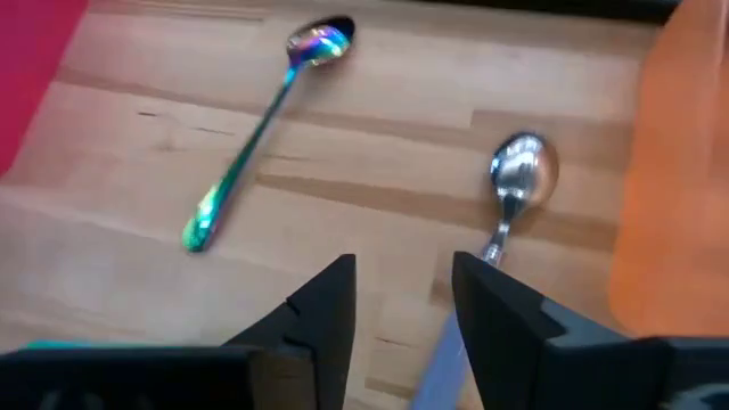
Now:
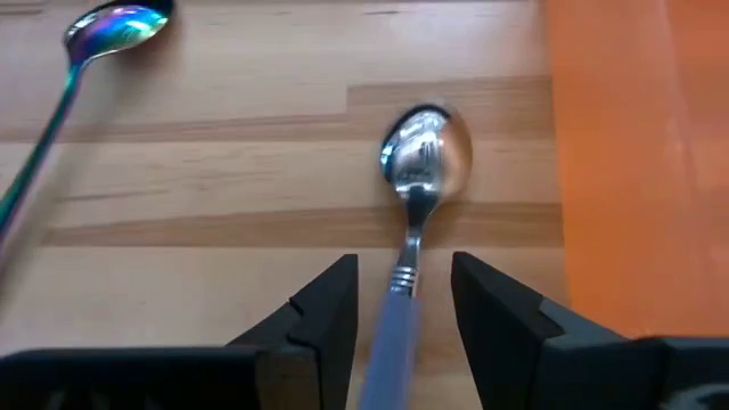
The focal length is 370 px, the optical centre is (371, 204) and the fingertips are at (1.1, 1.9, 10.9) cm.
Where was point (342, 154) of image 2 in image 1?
[462, 158]
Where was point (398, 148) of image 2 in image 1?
[504, 161]
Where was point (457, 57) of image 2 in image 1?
[563, 99]
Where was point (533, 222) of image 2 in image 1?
[594, 232]
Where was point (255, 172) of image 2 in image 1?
[398, 160]
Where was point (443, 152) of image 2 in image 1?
[536, 169]
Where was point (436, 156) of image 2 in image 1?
[531, 171]
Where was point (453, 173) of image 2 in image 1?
[541, 186]
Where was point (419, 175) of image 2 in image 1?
[516, 183]
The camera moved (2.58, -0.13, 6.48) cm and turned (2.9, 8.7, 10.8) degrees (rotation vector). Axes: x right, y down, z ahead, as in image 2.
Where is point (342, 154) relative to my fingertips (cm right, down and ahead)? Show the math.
In image 1: (462, 158)
Lens distortion: small
With the camera's turn undone = (462, 158) rotated by (-2.9, -8.7, -10.8) degrees = (396, 167)
Parallax in x = 396 − 342 = 54 px
Pixels from centre = 396 − 371 = 25 px
Depth = (focal length × move right − pixels from centre × move ahead) ÷ parallax = (370 × 2.58 − 25 × 6.48) ÷ 54 = (954.6 − 162) ÷ 54 = 792.6 ÷ 54 = 14.7 cm
Right of the camera = (x − centre x) × depth ÷ focal length = (342 − 371) × 14.7 ÷ 370 = -1.2 cm
Down from the camera = (y − centre y) × depth ÷ focal length = (154 − 204) × 14.7 ÷ 370 = -2.0 cm
Offset = (right, down, depth) − fingertips = (-1.2, -2.0, 14.7) − (1.1, 1.9, 10.9) = (-2.3, -3.9, 3.8) cm
Between the fingers? no
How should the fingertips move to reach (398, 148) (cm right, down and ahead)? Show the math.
In image 1: (504, 161)
Lens distortion: small
With the camera's turn undone = (504, 161) rotated by (-2.9, -8.7, -10.8) degrees = (435, 163)
Parallax in x = 435 − 398 = 37 px
Pixels from centre = 435 − 371 = 64 px
Depth = (focal length × move right − pixels from centre × move ahead) ÷ parallax = (370 × 2.58 − 64 × 6.48) ÷ 37 = (954.6 − 414.72) ÷ 37 = 539.88 ÷ 37 = 14.6 cm
Right of the camera = (x − centre x) × depth ÷ focal length = (398 − 371) × 14.6 ÷ 370 = 1.1 cm
Down from the camera = (y − centre y) × depth ÷ focal length = (148 − 204) × 14.6 ÷ 370 = -2.2 cm
Offset = (right, down, depth) − fingertips = (1.1, -2.2, 14.6) − (1.1, 1.9, 10.9) = (0.0, -4.1, 3.7) cm
Between the fingers? no
